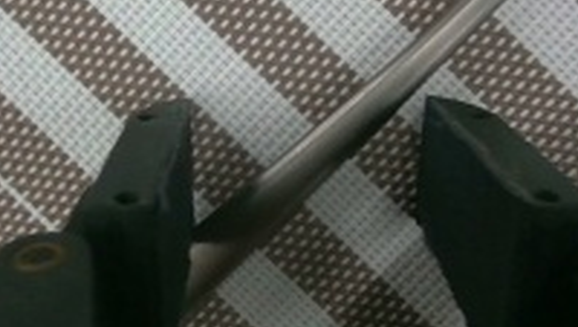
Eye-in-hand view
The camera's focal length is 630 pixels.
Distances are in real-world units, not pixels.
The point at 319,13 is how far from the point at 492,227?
The segment joining the point at 492,227 and the point at 319,13 has a length of 5.0 centimeters.
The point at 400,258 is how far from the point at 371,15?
The segment joining the point at 371,15 and the point at 400,258 has a length of 4.4 centimeters.
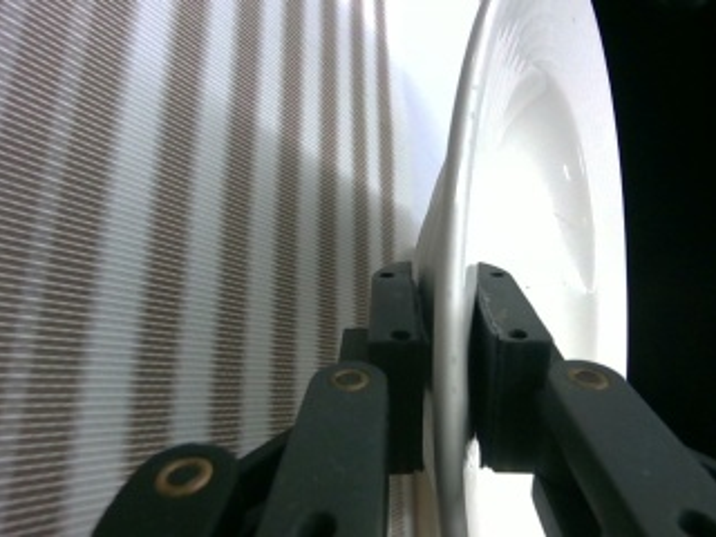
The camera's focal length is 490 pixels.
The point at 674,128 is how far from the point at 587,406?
The segment joining the point at 587,406 and the point at 674,128 has a length of 130.8 centimeters.
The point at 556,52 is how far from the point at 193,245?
The segment joining the point at 193,245 and the point at 556,52 has a length of 13.3 centimeters.
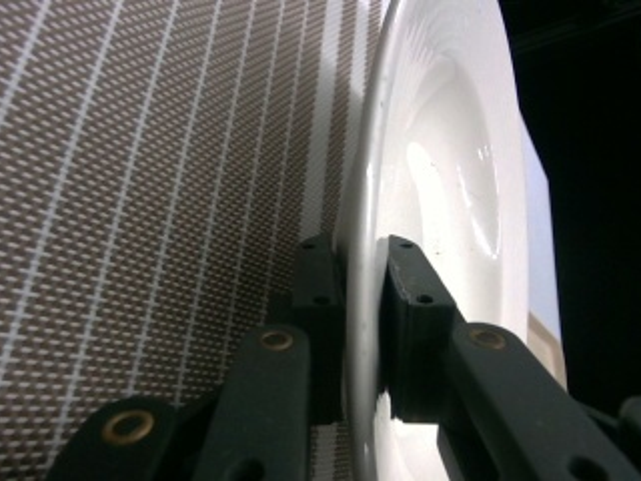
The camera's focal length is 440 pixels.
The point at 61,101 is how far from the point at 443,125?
The segment joining the point at 443,125 and the point at 61,101 has a length of 14.4 centimeters.
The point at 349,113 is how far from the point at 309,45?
The segment joining the point at 309,45 and the point at 349,113 has a length of 3.4 centimeters.
